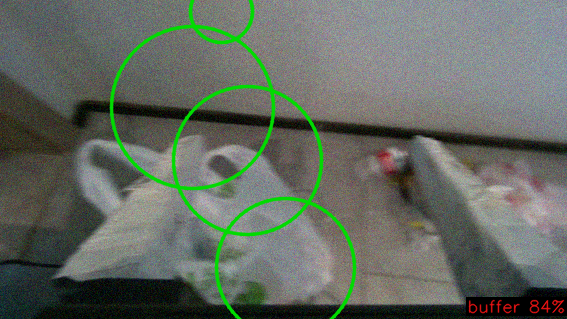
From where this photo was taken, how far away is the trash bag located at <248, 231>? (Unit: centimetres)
44.9
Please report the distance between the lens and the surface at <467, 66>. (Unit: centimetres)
53.3
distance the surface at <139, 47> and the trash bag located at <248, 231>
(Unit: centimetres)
43.4
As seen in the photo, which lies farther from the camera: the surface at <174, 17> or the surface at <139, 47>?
surface at <139, 47>
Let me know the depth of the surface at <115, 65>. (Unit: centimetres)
64.0
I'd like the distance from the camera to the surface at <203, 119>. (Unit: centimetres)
81.0
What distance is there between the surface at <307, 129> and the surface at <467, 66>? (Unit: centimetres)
39.6
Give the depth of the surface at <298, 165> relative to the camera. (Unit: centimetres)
76.0
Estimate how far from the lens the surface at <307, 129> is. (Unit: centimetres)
79.9
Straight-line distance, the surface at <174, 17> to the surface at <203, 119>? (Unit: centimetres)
34.2
